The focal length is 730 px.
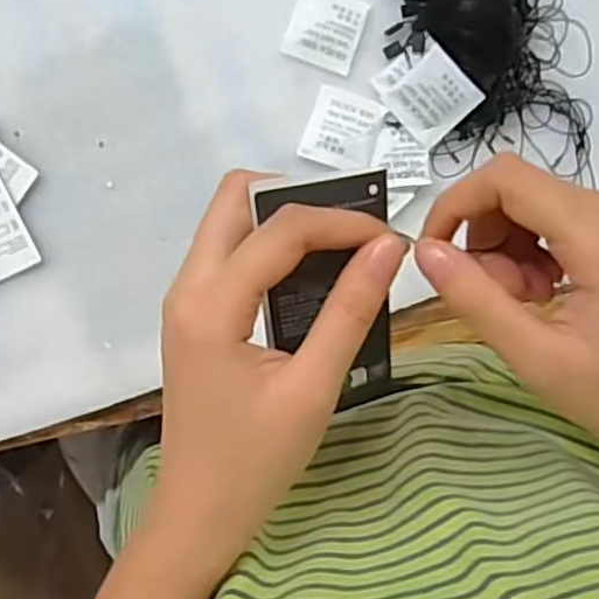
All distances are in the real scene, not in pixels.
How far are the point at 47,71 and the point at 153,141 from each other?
0.231 ft

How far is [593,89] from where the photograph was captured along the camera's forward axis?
40.6cm

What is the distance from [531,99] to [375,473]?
0.743 feet

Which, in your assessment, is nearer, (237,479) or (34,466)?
(237,479)

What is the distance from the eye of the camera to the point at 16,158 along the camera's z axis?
414 mm

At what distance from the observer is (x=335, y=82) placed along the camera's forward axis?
40.9 cm

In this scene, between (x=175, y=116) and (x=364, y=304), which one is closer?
(x=364, y=304)

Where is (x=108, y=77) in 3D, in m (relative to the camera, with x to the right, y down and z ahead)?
(-0.108, -0.126, 0.414)

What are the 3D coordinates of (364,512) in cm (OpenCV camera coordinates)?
(2.7, 8.6, 30.3)

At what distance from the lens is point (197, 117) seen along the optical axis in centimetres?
41.6

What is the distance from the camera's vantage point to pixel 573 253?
0.23 metres

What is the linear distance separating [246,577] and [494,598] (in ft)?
0.29

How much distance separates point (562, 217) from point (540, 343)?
0.136 ft

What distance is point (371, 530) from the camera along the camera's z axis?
0.961 feet

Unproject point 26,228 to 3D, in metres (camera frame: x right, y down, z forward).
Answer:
(-0.154, -0.041, 0.419)

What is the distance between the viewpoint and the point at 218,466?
0.24m

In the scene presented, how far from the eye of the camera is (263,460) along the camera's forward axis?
0.25 meters

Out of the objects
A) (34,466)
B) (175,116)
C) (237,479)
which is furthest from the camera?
(34,466)

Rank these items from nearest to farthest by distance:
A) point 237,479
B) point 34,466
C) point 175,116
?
point 237,479
point 175,116
point 34,466

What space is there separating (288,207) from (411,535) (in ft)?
0.44

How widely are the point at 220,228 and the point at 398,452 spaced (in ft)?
0.44

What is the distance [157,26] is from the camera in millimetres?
410
